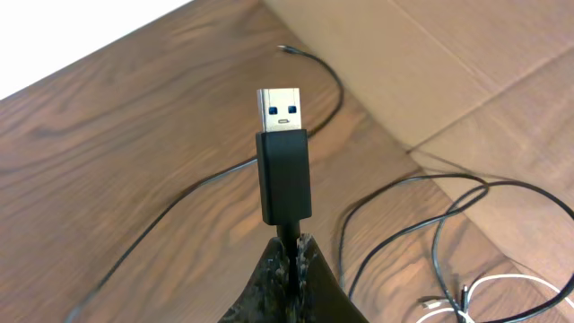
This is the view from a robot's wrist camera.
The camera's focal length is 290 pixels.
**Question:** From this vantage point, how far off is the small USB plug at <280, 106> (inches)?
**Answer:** 3.5

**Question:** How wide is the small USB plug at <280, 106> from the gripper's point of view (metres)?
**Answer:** 0.013

